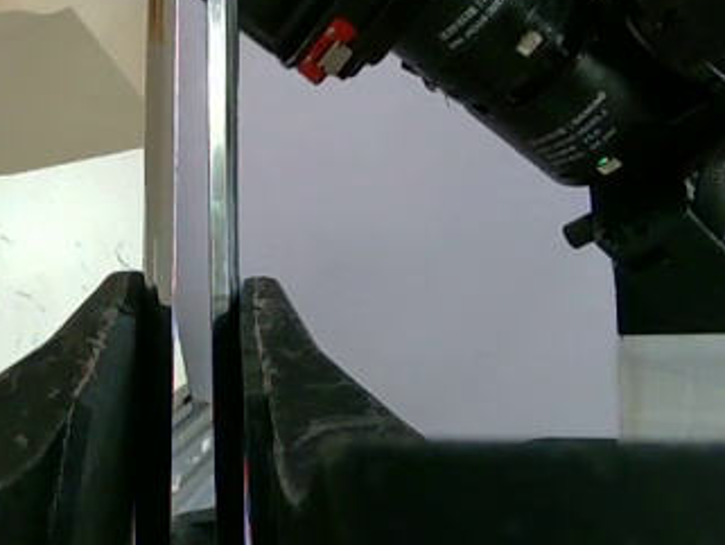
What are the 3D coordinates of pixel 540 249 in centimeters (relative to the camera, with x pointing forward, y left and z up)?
(85.1, -16.1, 2.3)

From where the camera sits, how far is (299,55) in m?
0.258

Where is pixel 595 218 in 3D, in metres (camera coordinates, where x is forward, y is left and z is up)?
(0.331, -0.082, 0.020)

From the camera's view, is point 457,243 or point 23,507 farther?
point 457,243

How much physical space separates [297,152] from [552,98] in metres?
0.598

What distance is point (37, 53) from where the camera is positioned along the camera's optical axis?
0.208 metres

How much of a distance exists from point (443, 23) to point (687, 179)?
0.106 meters

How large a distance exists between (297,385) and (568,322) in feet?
2.588

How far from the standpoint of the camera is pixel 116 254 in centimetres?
78.7

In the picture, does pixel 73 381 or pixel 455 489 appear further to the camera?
pixel 73 381

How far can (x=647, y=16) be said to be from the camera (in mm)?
278

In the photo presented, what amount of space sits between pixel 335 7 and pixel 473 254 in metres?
0.623

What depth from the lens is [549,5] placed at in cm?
27.7

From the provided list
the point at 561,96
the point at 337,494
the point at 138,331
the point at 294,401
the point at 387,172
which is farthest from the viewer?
the point at 387,172

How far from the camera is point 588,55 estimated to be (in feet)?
0.947

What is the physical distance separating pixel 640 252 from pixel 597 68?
0.072 m

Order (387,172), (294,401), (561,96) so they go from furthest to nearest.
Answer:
(387,172), (561,96), (294,401)

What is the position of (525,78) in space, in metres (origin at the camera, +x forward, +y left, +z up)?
(0.288, -0.051, 0.062)

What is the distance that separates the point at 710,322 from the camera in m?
0.353

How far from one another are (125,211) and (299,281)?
7.70 inches

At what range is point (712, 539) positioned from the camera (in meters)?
0.035

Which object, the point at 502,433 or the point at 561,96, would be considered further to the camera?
the point at 502,433

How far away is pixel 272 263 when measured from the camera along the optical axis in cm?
91.0
